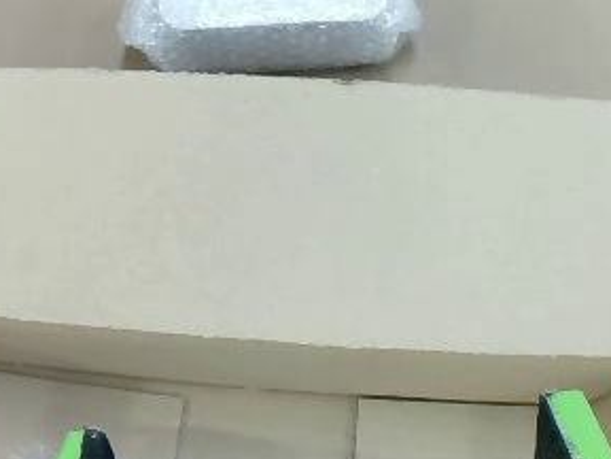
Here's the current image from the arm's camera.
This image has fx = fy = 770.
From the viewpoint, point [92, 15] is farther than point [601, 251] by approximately 17.4 cm.
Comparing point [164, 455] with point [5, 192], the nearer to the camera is point [5, 192].
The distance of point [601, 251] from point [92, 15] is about 35.6 cm.
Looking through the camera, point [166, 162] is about 32.8 cm away.
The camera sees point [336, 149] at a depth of 33.0 cm.
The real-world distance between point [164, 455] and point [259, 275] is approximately 13.5 cm.
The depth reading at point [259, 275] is 31.1 cm.
